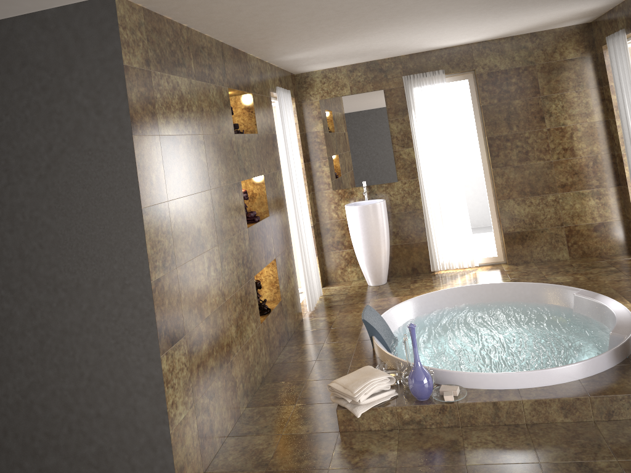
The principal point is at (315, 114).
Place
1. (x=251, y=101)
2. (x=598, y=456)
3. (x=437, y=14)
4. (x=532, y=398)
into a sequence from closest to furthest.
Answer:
(x=598, y=456)
(x=532, y=398)
(x=437, y=14)
(x=251, y=101)

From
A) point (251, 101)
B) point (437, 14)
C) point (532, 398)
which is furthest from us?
point (251, 101)

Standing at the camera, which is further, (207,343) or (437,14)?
(437,14)

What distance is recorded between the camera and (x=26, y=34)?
2.75 m

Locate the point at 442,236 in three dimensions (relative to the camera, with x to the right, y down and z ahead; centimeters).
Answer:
(142, 137, 596)

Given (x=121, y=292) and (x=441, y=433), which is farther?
(x=441, y=433)

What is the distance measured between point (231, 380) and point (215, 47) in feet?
7.35

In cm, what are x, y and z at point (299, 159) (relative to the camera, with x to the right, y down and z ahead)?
(-17, 49, 577)

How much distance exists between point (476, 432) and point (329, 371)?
127 cm

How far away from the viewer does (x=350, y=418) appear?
2.98 m

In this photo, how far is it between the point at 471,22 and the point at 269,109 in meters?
2.02

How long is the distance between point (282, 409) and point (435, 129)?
11.6 feet

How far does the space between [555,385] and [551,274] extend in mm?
2607

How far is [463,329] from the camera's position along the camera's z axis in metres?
3.99

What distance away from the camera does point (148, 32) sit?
2.94 metres

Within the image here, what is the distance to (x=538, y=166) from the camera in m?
5.83

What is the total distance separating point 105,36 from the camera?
2.66m

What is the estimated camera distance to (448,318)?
4281 mm

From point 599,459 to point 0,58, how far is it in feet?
11.5

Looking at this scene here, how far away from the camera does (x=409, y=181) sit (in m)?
6.10

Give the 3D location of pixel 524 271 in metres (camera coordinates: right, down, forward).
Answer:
(2.17, 1.64, 5.53)

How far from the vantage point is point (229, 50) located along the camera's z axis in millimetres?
4220
